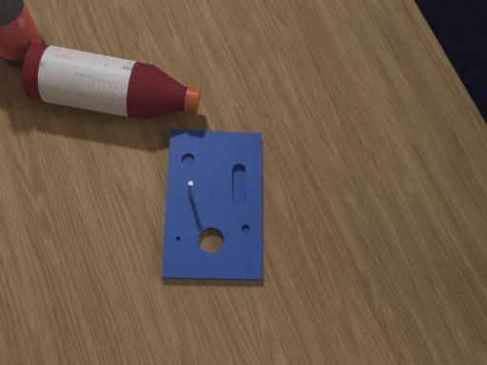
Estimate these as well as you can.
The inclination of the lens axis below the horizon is 71°.
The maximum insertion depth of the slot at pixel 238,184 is 0.3 inches.
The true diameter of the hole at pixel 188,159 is 0.6 inches.
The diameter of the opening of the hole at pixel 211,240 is 1.0 inches.
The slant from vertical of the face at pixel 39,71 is 64°.
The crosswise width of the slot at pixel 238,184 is 0.6 inches.
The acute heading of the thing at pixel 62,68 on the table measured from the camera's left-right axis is 8°.
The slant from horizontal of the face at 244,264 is 0°.
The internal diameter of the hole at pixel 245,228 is 0.3 inches.
